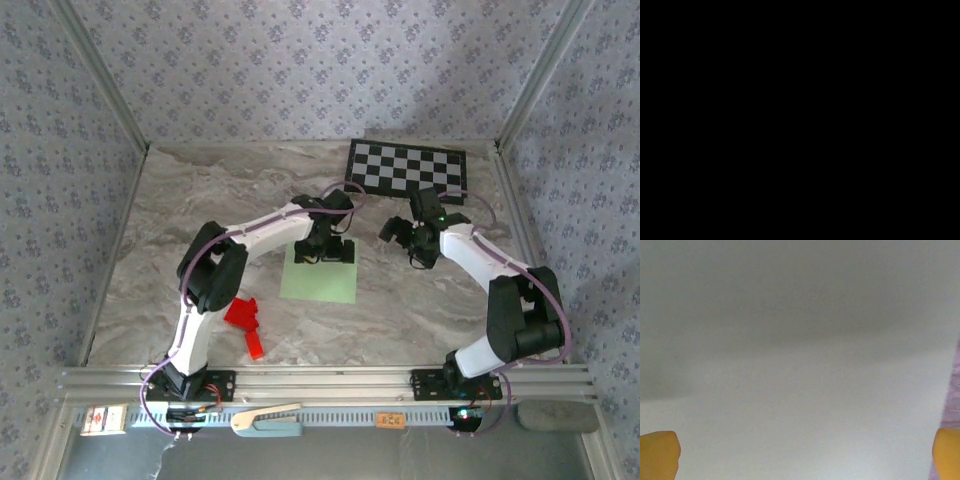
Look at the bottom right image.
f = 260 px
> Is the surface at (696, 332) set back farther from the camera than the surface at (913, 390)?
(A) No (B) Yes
(A)
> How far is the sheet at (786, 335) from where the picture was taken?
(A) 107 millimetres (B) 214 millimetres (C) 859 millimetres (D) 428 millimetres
(A)
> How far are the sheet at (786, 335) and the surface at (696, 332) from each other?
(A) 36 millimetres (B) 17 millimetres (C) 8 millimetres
(A)
